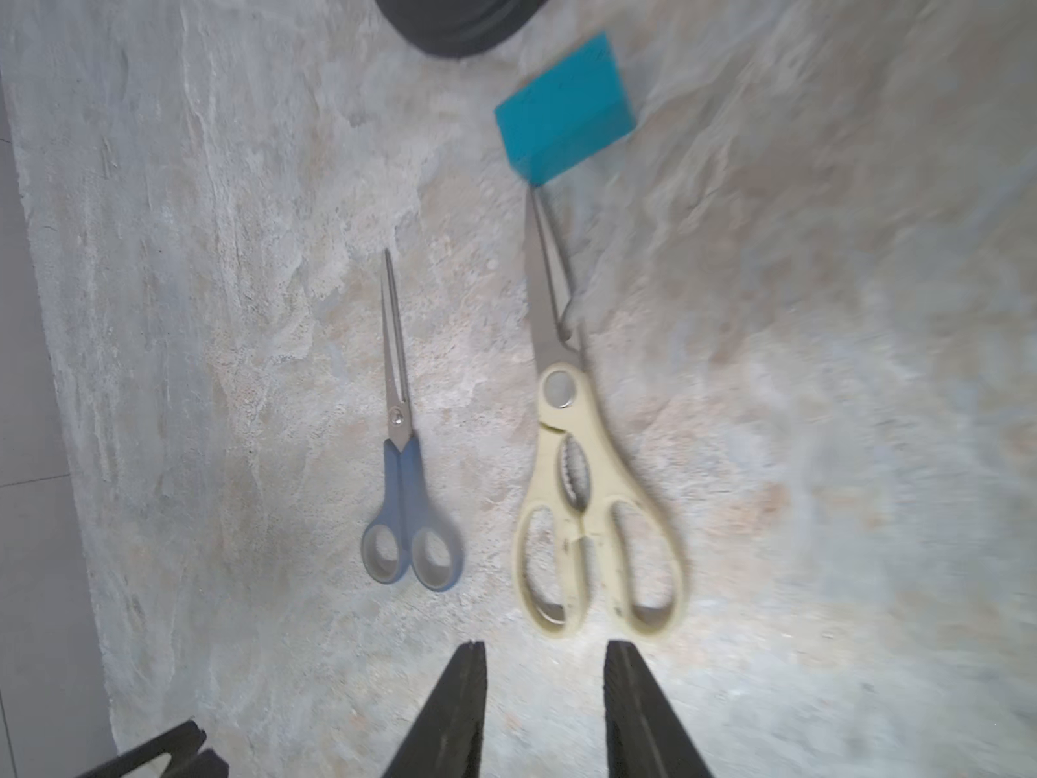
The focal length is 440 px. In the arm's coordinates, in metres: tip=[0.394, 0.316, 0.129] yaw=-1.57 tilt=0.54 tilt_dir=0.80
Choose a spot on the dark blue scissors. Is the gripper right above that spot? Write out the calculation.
Dark blue scissors: pixel (409, 517)
Where the gripper would land: (652, 498)
Gap right in the picture: about -0.138 m
Gap up in the picture: about -0.027 m
Picture right, in the arm's axes = (cos(yaw), sin(yaw)) = (cos(-1.57), sin(-1.57)) = (0.001, -1.000)
Picture up, in the arm's axes = (-sin(yaw), cos(yaw)) = (1.000, 0.001)
Move = gap right * picture right + gap up * picture up = -0.138 * (0.001, -1.000) + (-0.027) * (1.000, 0.001) = (-0.027, 0.138) m
New position = tip + move = (0.394, 0.316) + (-0.027, 0.138) = (0.367, 0.454) m
Distance to move = sqrt((-0.027)^2 + 0.138^2) = 0.141 m
Lined up (within 0.02 m)? 0.141 >= 0.02, so no
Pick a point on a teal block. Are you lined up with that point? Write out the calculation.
Teal block: pixel (565, 117)
Where the gripper would land: (652, 498)
Gap right in the picture: about -0.032 m
Gap up in the picture: about 0.147 m
Picture right, in the arm's axes = (cos(yaw), sin(yaw)) = (cos(-1.57), sin(-1.57)) = (0.001, -1.000)
Picture up, in the arm's axes = (-sin(yaw), cos(yaw)) = (1.000, 0.001)
Move = gap right * picture right + gap up * picture up = -0.032 * (0.001, -1.000) + 0.147 * (1.000, 0.001) = (0.147, 0.032) m
New position = tip + move = (0.394, 0.316) + (0.147, 0.032) = (0.541, 0.348) m
Distance to move = sqrt(0.147^2 + 0.032^2) = 0.150 m
Lined up (within 0.02 m)? 0.150 >= 0.02, so no
